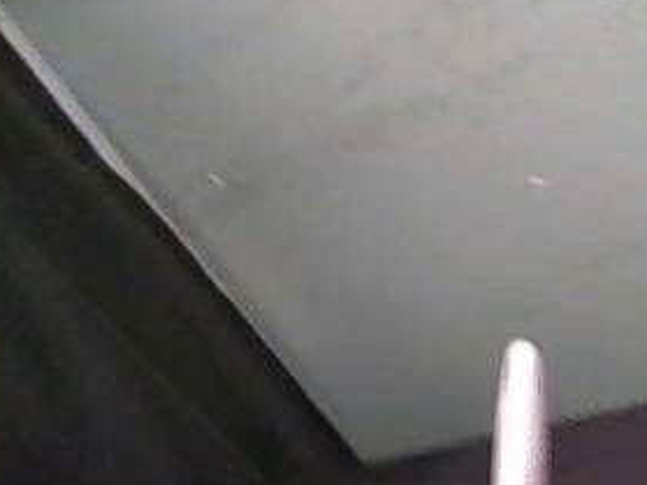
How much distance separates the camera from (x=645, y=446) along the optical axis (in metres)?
0.439

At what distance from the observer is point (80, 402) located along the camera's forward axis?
0.985 m

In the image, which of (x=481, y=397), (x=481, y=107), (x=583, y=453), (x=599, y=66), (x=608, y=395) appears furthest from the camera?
(x=481, y=397)

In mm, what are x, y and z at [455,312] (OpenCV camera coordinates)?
(136, 72, 928)

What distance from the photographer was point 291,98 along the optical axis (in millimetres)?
865

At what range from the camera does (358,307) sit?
38.97 inches

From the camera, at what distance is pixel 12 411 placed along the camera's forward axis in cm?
95.4

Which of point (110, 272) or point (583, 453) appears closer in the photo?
point (583, 453)

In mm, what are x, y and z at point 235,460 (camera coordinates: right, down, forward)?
(-100, 253, 1063)

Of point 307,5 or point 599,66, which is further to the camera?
point 307,5

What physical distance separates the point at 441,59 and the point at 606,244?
219mm

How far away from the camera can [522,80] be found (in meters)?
0.741

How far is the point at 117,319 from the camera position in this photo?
1007mm

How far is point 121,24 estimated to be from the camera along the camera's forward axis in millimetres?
909

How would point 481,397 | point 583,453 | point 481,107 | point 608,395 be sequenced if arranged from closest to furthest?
point 583,453, point 481,107, point 608,395, point 481,397

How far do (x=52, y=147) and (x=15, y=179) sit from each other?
5.0cm

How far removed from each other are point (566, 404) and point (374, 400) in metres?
0.241

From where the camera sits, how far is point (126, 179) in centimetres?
102.8

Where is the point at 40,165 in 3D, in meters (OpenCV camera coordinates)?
(-0.288, -0.078, 0.975)

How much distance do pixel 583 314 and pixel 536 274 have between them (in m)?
0.060

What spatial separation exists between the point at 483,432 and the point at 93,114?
1.801ft

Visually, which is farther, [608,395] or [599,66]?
[608,395]

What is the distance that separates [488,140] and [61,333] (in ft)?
1.617
